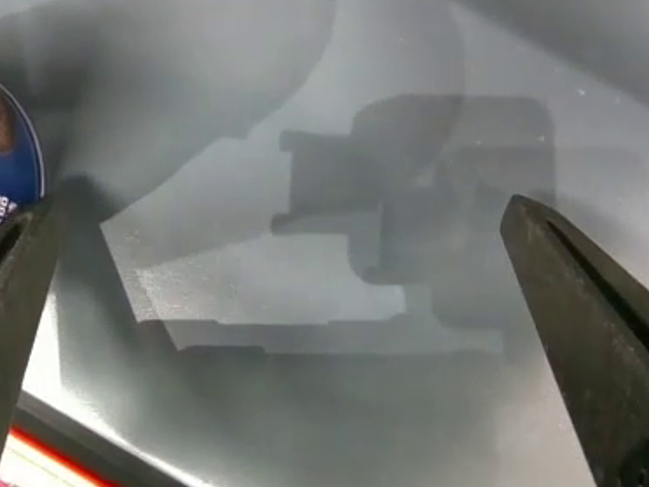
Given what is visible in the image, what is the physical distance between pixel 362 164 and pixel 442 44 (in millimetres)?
40

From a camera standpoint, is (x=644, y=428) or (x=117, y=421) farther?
(x=117, y=421)

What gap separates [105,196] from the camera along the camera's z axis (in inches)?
5.14

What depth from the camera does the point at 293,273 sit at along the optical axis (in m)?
0.137

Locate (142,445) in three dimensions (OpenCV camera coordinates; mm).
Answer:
(-40, 45, 123)

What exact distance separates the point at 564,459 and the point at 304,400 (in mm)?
62

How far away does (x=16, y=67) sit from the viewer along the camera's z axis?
0.132 m

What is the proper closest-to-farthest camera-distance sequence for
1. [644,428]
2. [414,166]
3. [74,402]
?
[644,428] < [74,402] < [414,166]

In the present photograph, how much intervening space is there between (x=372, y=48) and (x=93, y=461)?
0.121 meters

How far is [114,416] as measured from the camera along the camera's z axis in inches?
4.84

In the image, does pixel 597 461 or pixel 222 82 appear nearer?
pixel 597 461

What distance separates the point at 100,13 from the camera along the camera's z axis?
5.45 inches

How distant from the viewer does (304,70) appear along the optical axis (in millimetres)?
146

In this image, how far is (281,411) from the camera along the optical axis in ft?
0.428

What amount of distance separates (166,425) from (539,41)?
13.6cm

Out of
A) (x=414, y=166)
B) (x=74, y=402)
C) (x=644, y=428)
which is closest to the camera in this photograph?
(x=644, y=428)

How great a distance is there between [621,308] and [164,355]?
0.291 feet

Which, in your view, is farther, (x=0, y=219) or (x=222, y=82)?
(x=222, y=82)

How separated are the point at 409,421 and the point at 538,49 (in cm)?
10.2

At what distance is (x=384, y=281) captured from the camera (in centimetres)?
14.1

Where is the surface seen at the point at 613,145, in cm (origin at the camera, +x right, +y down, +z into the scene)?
(7.3, -2.5, 16.0)

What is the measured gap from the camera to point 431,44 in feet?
0.508

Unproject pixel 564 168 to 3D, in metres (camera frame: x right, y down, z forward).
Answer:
(0.060, -0.019, 0.156)
